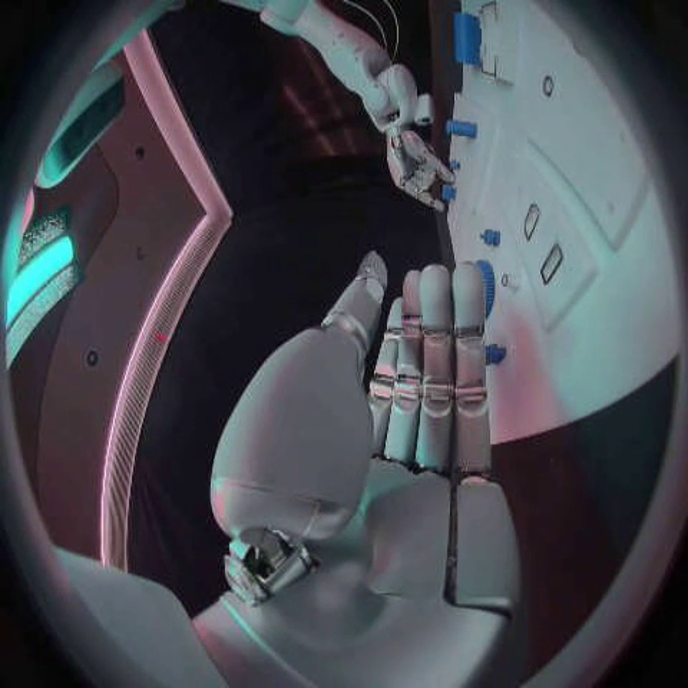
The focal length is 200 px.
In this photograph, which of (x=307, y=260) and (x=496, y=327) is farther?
(x=307, y=260)

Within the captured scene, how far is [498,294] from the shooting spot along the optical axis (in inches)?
6.68

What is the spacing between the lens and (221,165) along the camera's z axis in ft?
3.072

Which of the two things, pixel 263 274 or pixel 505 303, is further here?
pixel 263 274

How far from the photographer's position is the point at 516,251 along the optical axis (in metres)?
0.126

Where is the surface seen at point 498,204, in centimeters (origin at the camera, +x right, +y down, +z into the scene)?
(16.1, -12.0, 15.0)

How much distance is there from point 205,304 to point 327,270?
2.698 feet

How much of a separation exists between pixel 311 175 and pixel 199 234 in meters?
0.872

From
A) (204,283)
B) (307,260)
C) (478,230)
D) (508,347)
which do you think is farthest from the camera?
(204,283)

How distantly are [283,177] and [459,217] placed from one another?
1.079 m

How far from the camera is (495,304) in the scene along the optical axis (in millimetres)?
176

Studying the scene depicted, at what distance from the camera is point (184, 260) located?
101.3 centimetres

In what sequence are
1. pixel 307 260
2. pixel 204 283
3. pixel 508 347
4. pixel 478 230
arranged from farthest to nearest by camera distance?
1. pixel 204 283
2. pixel 307 260
3. pixel 478 230
4. pixel 508 347

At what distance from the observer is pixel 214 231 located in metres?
1.122

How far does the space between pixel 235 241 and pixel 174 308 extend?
585 millimetres

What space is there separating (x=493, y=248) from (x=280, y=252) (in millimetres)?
898

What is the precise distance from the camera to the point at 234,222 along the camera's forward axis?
120.1 cm

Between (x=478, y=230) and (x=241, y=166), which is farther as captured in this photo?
(x=241, y=166)

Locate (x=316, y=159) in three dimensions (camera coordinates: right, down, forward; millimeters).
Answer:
(-169, -786, 846)

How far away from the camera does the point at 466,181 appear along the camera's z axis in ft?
0.733

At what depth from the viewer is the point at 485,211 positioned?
7.21 inches

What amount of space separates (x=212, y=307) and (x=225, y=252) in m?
0.354

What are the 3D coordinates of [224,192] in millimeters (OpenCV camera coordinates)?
(-901, -888, 1080)
